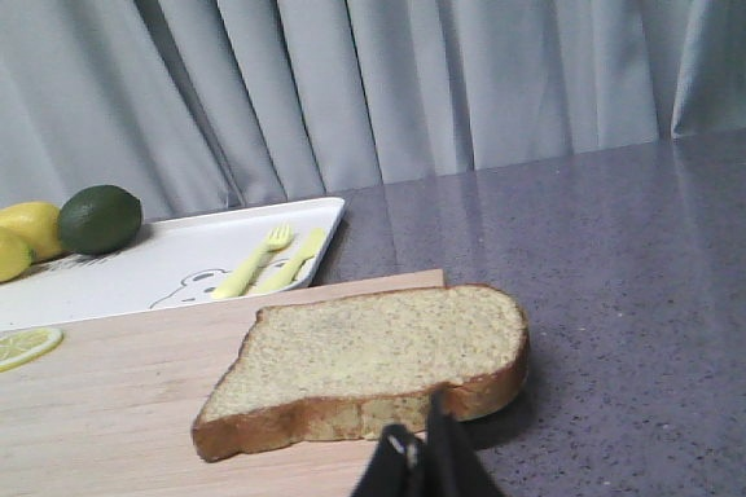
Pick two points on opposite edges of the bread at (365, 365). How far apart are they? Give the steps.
Real size ~ 14.0 cm
Edges: (215, 387), (528, 343)
Size in the image = sqrt((528 - 215)**2 + (387 - 343)**2) = 316 px
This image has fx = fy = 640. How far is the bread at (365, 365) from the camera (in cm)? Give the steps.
Distance from the camera = focal length * real size / size in the image = 640 * 14.0 / 316 = 28.4 cm
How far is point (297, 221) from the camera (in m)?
0.65
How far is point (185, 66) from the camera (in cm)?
72.1
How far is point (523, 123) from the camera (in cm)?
72.8
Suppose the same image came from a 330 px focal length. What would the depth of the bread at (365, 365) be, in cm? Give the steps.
Distance from the camera = focal length * real size / size in the image = 330 * 14.0 / 316 = 14.6 cm
